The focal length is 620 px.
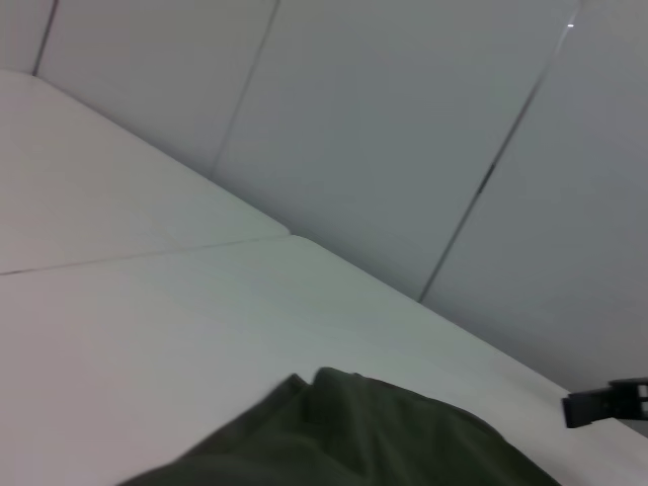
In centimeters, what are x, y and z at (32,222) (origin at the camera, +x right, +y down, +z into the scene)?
(-26.1, -2.3, 57.1)

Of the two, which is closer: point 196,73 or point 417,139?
point 417,139

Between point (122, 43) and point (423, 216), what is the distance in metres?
0.58

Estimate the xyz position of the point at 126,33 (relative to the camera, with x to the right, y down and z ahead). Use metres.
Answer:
(-0.317, -0.354, 1.030)

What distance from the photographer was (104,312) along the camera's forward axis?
1.560ft

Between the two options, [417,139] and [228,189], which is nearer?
[417,139]

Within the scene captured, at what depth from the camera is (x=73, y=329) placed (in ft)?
1.44

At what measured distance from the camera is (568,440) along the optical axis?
2.014ft

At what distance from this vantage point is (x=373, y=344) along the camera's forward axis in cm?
63.2

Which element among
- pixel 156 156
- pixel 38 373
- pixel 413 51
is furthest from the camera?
pixel 156 156

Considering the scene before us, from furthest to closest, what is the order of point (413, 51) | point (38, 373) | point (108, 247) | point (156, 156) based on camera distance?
point (156, 156), point (413, 51), point (108, 247), point (38, 373)

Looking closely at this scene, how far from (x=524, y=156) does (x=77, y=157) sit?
0.57 meters

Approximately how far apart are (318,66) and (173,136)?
0.28 m

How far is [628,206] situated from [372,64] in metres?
0.38

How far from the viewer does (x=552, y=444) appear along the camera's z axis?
591 millimetres

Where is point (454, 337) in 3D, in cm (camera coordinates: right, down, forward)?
(16.6, 11.0, 75.4)

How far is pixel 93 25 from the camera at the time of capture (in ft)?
3.45

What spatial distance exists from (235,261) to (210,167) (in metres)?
0.35

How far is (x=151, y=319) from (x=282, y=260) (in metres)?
0.28

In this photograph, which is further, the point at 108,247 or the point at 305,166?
the point at 305,166

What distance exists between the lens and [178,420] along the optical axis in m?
0.39

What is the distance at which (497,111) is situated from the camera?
811mm

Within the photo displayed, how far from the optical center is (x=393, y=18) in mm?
853
